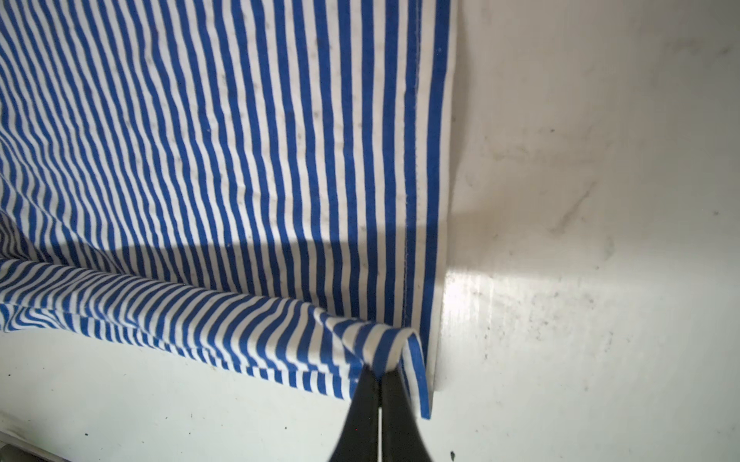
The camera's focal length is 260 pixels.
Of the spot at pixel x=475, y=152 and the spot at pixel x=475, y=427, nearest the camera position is the spot at pixel x=475, y=152.
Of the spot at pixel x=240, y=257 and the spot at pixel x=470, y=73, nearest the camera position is the spot at pixel x=470, y=73.
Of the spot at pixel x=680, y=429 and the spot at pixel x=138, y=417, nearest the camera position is the spot at pixel x=680, y=429.
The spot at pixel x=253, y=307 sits 133 mm from the camera.
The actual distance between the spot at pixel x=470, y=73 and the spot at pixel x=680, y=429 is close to 168 mm.
